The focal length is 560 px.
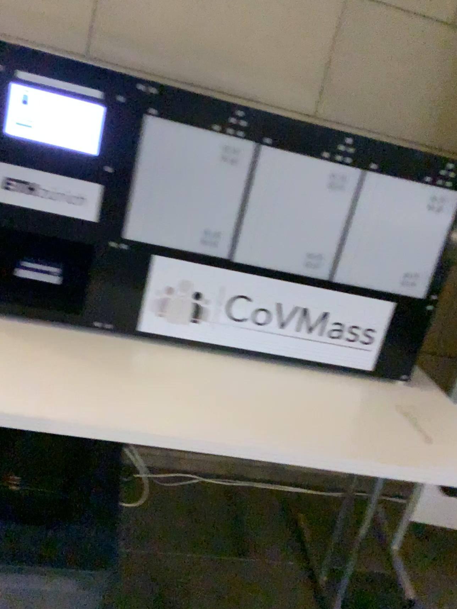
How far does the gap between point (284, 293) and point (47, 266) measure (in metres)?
0.50

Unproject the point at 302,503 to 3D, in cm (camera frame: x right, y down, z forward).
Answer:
(26, 69, 198)

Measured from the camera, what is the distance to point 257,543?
1.75 metres

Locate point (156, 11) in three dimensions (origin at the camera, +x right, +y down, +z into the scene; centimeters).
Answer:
(-22, -91, 172)

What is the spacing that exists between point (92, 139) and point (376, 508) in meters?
1.49

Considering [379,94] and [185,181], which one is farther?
[379,94]

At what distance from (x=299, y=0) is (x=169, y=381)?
1363mm

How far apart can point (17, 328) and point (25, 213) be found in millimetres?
224

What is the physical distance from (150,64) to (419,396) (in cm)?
129

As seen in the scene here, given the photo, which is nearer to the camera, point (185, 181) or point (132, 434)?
point (132, 434)

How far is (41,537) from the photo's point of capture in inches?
44.3

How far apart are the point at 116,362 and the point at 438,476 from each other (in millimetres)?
612

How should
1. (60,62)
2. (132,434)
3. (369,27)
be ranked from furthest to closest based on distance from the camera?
1. (369,27)
2. (60,62)
3. (132,434)

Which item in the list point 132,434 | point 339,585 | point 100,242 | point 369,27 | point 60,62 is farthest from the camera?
point 369,27

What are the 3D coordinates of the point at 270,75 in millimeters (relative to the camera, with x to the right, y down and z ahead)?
(139, -760, 1841)

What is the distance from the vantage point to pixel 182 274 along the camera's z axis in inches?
45.5

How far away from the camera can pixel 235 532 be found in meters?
1.77

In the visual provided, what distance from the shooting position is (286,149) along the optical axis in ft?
3.62

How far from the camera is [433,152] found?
1.98 m

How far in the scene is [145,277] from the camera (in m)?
1.15

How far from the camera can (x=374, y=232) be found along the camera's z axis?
1186 millimetres

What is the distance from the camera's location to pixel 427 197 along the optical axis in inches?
46.4

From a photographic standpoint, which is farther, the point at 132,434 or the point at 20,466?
the point at 20,466
